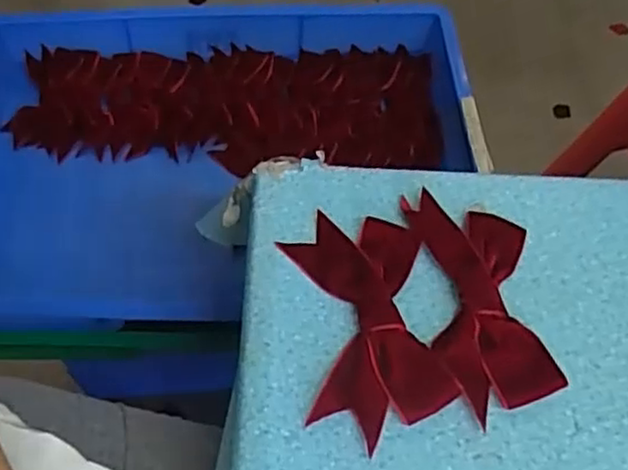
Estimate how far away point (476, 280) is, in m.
0.41
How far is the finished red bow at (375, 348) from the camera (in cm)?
40.4
